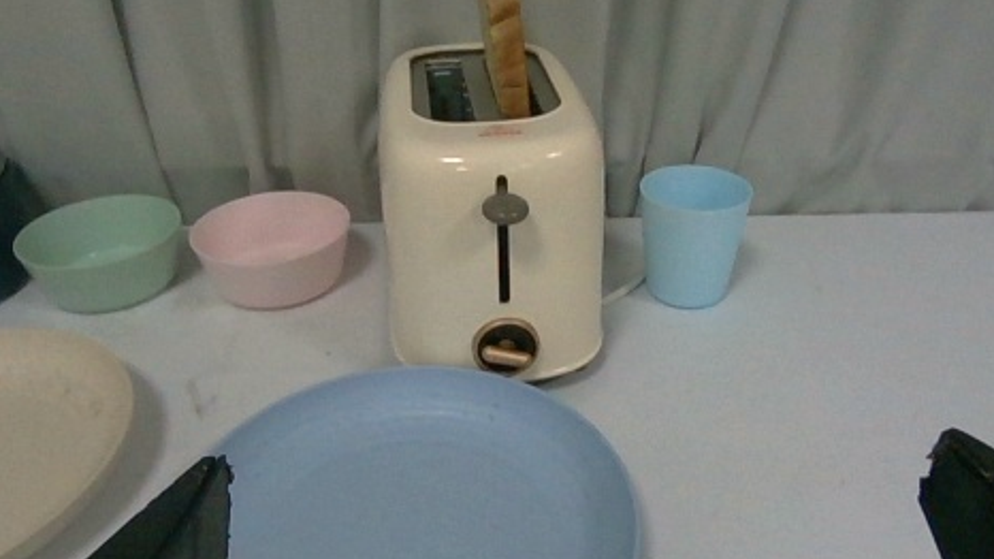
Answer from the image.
At its longest, the cream toaster at (x=495, y=201) measures roughly 179 millimetres.
From the image, the width of the cream toaster at (x=495, y=201) is estimated at 126 millimetres.
The blue plate at (x=434, y=553) appears at a camera distance of 412 millimetres.
The camera is separated from the cream toaster at (x=495, y=201) by 445 millimetres.
